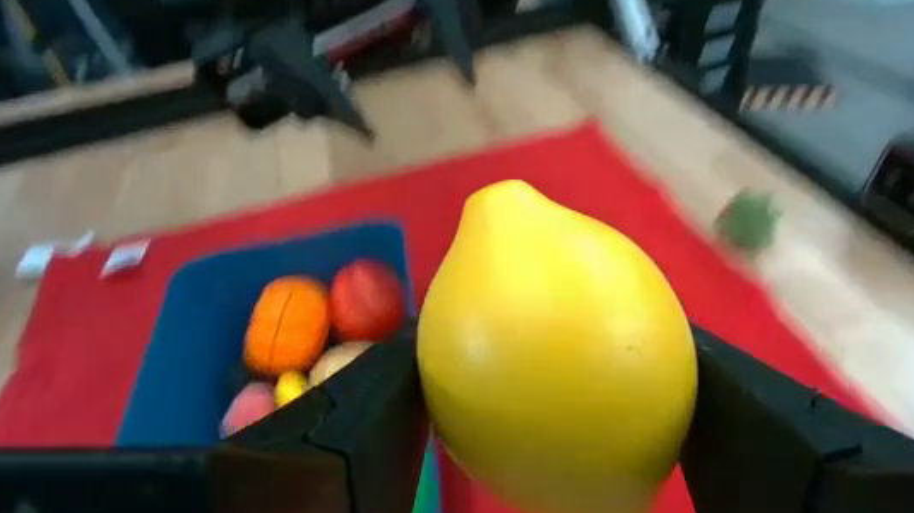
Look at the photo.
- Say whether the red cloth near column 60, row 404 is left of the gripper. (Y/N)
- Y
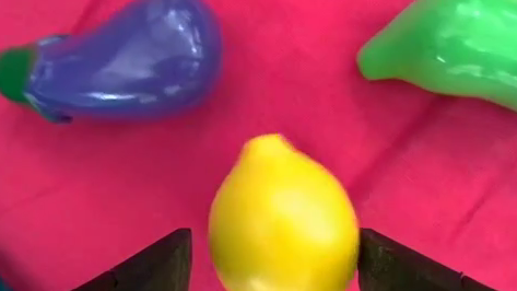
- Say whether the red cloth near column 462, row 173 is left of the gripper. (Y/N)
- N
